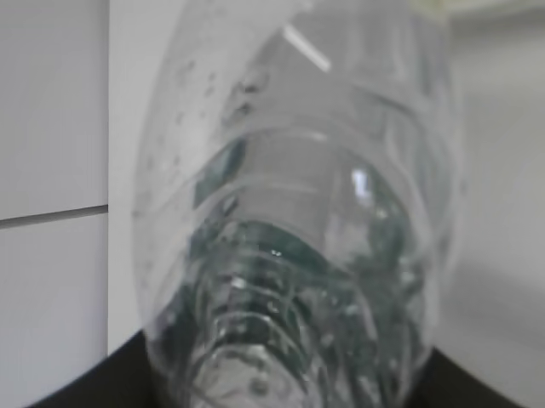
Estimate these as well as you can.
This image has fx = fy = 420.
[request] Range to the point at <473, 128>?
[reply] Approximately 17.0 centimetres.
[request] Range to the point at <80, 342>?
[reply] Approximately 41.4 centimetres.
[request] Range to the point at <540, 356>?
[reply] Approximately 16.1 centimetres.
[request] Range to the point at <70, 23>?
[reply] Approximately 34.1 centimetres.
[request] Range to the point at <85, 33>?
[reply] Approximately 35.2 centimetres.
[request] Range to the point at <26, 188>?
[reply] Approximately 34.0 centimetres.
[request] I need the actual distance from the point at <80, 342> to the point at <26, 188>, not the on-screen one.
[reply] Approximately 16.9 centimetres.
